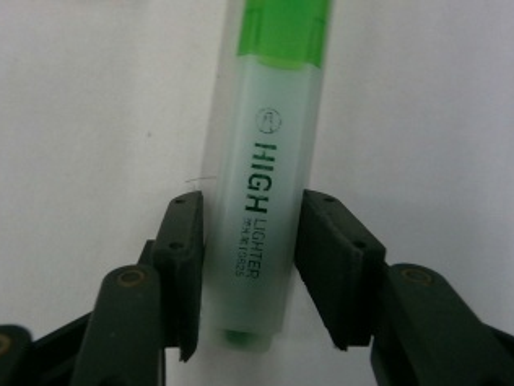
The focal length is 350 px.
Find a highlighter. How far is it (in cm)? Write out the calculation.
Location: (272, 129)
Endpoints: (222, 165), (305, 178)
Apparent size = √((305 − 222)² + (178 − 165)²) = 84 px
True size ≈ 2.3 cm
Distance from the camera = focal length × true size / apparent size = 350 × 2.3 / 84 = 9.6 cm
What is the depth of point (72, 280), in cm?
11.3
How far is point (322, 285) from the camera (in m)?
0.078
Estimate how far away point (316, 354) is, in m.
0.111
